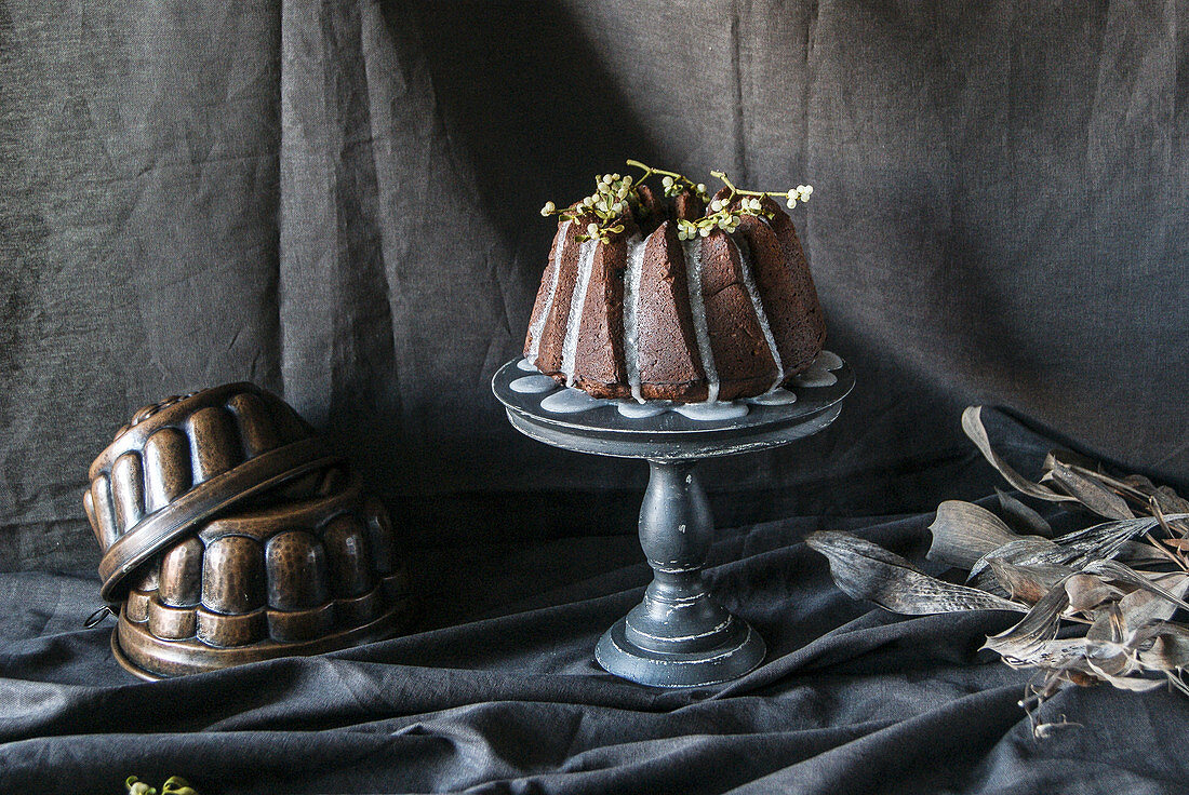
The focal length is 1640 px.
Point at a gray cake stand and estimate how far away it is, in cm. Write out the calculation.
Pixel: (677, 522)
Endpoints: (669, 415), (687, 686)
Span in the image = sqrt((687 - 669)**2 + (686 - 415)**2) = 272 px
Actual span ~ 20.3 cm
Depth = focal length * actual span / span in the image = 1640 * 20.3 / 272 = 122.4 cm
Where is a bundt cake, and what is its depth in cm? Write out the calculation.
Pixel: (675, 294)
Endpoints: (536, 296), (815, 292)
Span in the image = sqrt((815 - 536)**2 + (296 - 292)**2) = 279 px
Actual span ~ 19.6 cm
Depth = focal length * actual span / span in the image = 1640 * 19.6 / 279 = 115.2 cm
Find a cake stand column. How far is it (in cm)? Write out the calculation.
Pixel: (678, 596)
Endpoints: (670, 461), (682, 685)
Span in the image = sqrt((682 - 670)**2 + (685 - 461)**2) = 224 px
Actual span ~ 16.8 cm
Depth = focal length * actual span / span in the image = 1640 * 16.8 / 224 = 123.0 cm
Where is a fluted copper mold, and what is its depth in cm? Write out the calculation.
Pixel: (266, 585)
Endpoints: (111, 638), (395, 543)
Span in the image = sqrt((395 - 111)**2 + (638 - 543)**2) = 299 px
Actual span ~ 22.0 cm
Depth = focal length * actual span / span in the image = 1640 * 22.0 / 299 = 120.7 cm
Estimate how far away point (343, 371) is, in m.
1.402
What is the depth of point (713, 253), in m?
1.146
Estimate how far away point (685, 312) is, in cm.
113.9
